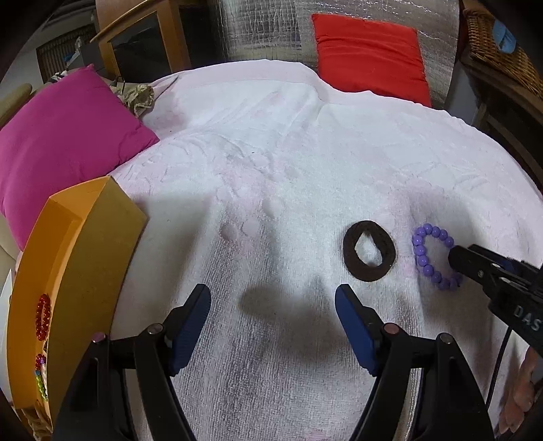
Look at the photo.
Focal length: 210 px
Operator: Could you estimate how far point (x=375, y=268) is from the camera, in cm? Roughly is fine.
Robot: 13
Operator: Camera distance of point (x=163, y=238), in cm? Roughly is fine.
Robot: 17
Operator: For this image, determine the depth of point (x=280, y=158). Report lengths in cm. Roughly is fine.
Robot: 22
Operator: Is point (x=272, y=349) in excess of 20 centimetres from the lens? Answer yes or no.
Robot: no
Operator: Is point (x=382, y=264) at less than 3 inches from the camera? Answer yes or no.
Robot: no
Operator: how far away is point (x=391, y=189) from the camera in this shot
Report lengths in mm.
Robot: 177
